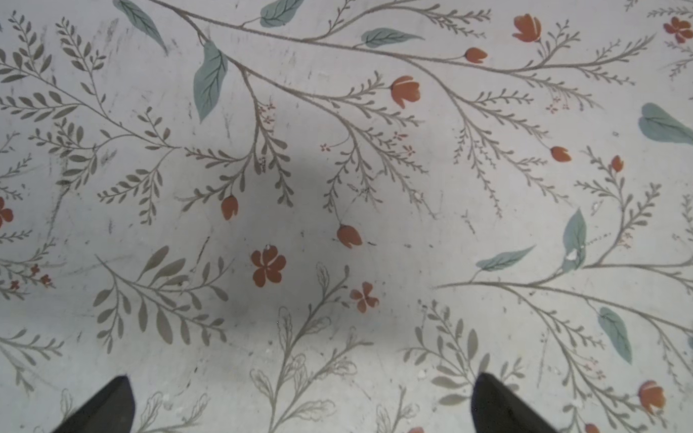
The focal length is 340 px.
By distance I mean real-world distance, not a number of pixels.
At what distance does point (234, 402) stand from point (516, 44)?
0.212 metres

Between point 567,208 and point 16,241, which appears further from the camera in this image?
point 567,208

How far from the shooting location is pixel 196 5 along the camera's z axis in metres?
0.165

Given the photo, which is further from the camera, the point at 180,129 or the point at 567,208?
the point at 567,208

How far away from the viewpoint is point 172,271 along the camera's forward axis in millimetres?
146

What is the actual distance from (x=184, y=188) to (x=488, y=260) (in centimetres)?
14.4

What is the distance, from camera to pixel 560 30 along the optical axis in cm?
19.2

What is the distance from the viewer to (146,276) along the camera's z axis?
0.144 meters

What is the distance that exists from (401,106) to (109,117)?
0.144 meters

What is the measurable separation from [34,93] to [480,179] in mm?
222

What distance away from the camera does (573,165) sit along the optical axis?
18.1 centimetres

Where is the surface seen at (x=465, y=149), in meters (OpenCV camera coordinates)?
(0.057, -0.031, 0.174)

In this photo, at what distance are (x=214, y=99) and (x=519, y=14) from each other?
0.165 m

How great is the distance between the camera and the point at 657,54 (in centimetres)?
19.7

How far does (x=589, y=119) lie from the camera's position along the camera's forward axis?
18.6 cm

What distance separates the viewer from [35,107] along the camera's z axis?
146mm

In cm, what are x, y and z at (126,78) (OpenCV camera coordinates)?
(-11.0, -6.4, 15.5)

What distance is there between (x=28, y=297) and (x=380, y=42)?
0.201m

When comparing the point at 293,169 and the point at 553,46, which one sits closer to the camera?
the point at 293,169

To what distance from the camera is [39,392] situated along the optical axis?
132 millimetres

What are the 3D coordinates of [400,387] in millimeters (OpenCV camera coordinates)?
(22, 68, 154)
